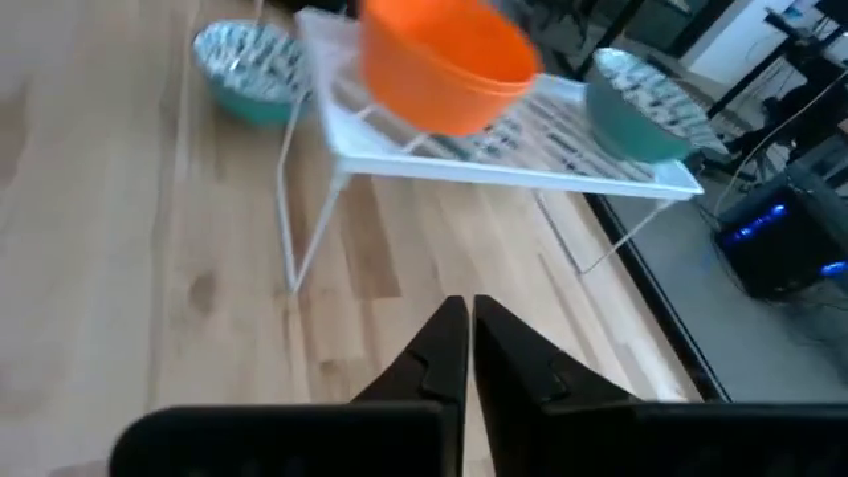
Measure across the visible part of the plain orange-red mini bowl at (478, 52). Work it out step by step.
Real span: about 11.0 cm
Edges: (362, 67), (539, 67)
Span in pixels = 539 - 362 = 177 px
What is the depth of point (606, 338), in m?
0.451
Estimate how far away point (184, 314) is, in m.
0.288
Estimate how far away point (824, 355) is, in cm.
251.7
